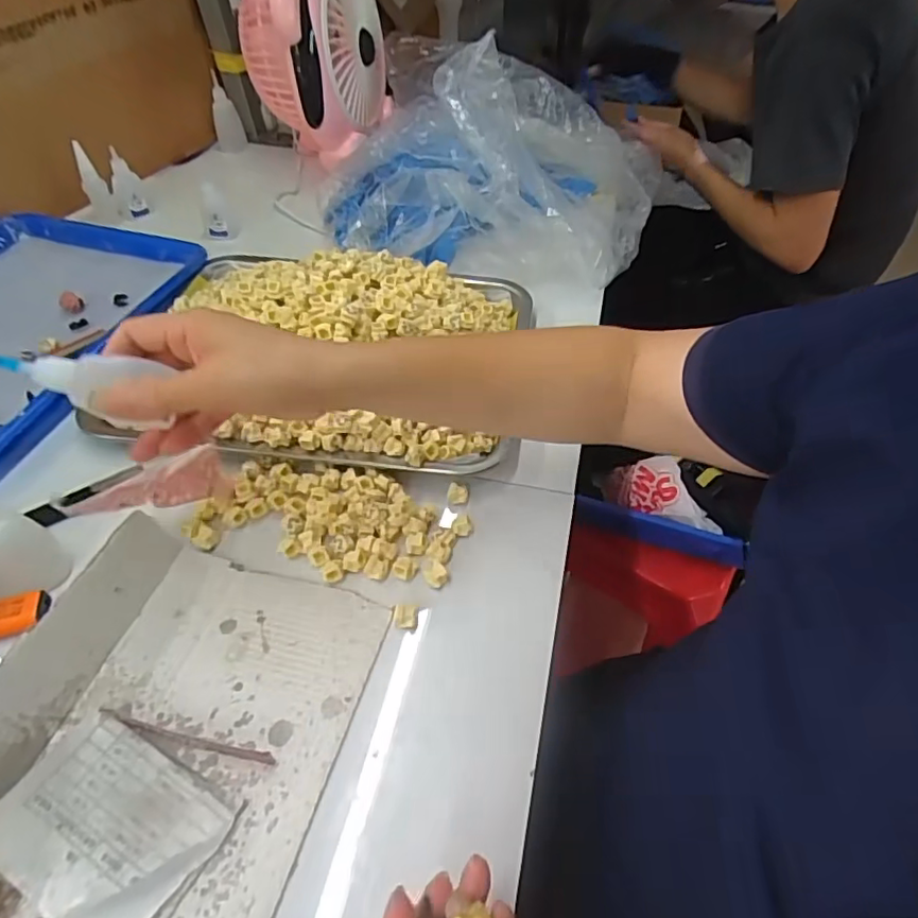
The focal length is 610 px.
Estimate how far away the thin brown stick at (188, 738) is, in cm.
33.5
